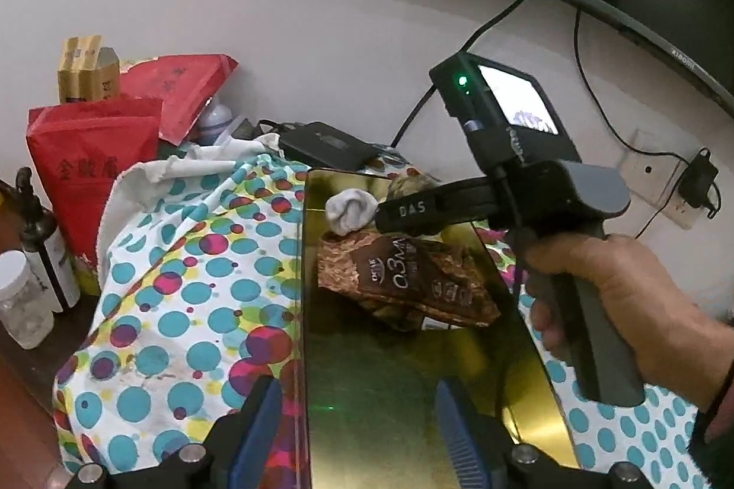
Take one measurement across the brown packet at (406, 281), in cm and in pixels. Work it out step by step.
True size: about 13.3 cm
Endpoints: (317, 262), (494, 301)
Apparent size = sqrt((494 - 317)^2 + (301 - 262)^2) = 181 px
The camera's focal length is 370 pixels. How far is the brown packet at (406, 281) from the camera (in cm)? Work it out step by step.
Distance from the camera = focal length * true size / apparent size = 370 * 13.3 / 181 = 27.2 cm
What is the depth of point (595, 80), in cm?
33.9
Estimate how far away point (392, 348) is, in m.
0.27
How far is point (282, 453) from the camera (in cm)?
19.6
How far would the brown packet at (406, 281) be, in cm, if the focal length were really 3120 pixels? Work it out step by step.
Distance from the camera = focal length * true size / apparent size = 3120 * 13.3 / 181 = 229.3 cm
